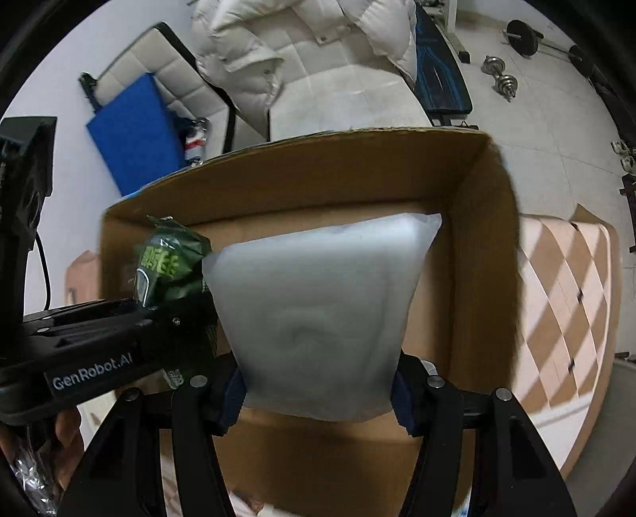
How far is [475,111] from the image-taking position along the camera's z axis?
2.563 ft

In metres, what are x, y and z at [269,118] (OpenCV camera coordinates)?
(-0.131, -0.423, 0.587)

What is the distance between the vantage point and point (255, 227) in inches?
7.98

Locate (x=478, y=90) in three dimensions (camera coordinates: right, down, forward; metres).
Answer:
(0.807, -0.893, 0.769)

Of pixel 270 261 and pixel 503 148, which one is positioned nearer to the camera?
pixel 270 261

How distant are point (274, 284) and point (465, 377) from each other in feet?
0.520

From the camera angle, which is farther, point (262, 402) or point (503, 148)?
point (503, 148)

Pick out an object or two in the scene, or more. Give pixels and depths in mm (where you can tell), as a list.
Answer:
- white soft pouch (318, 298): 81 mm
- green packet (171, 263)
- white puffy jacket (246, 49)

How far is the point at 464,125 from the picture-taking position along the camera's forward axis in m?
0.795

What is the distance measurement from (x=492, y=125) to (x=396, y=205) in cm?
113.2

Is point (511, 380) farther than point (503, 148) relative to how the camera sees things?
No

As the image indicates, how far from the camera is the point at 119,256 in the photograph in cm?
18.7

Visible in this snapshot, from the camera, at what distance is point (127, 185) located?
59.6 cm

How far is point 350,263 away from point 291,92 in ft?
2.331

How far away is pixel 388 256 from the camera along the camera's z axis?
0.075 m

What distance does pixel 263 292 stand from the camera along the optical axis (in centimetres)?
8.2

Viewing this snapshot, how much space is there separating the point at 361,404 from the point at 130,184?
87.2cm

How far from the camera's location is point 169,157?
0.561 metres
